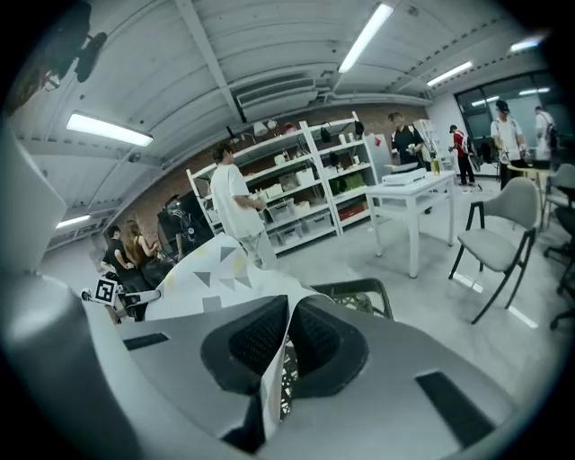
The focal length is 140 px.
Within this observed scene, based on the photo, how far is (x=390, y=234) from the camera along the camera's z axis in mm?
1695

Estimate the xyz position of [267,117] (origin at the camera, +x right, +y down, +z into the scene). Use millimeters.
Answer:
(-419, -2224, 2225)

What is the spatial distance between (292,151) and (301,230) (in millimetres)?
1589

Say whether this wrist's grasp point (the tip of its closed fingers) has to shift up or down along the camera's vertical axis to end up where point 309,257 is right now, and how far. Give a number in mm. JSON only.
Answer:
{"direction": "down", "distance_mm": 357}

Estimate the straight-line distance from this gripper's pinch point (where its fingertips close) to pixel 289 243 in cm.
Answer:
219.8

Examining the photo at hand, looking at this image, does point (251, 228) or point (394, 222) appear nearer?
point (251, 228)

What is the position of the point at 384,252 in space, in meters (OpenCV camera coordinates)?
(1.144, 0.262, 1.436)

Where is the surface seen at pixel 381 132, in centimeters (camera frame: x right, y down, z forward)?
(225.9, -238.2, 252.7)

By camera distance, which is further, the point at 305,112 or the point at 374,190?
the point at 305,112

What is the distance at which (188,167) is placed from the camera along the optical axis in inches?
93.32

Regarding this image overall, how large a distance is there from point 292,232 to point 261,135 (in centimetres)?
168.2

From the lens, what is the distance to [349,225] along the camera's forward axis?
2501mm

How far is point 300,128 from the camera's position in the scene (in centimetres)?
240.2

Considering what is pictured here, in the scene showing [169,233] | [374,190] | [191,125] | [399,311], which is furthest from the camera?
[169,233]

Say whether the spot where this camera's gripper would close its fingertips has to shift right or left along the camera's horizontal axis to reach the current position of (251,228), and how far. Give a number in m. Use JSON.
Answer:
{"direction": "left", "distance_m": 0.317}

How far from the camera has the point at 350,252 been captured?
171.2cm

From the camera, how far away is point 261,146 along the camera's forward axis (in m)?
1.897

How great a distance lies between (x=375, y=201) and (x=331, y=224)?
1.071 metres

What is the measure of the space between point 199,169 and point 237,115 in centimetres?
130.6

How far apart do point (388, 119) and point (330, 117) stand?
1.715m

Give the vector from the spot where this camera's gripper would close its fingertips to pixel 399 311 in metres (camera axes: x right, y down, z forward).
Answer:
(0.836, 0.555, 0.659)

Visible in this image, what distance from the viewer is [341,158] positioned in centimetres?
258.5

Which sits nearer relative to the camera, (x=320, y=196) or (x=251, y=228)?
(x=251, y=228)

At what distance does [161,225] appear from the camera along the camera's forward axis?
224.9 centimetres

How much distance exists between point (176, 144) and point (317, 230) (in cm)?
330.2

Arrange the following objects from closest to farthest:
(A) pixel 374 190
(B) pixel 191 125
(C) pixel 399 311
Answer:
(C) pixel 399 311 → (A) pixel 374 190 → (B) pixel 191 125

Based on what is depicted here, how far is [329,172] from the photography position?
6.876ft
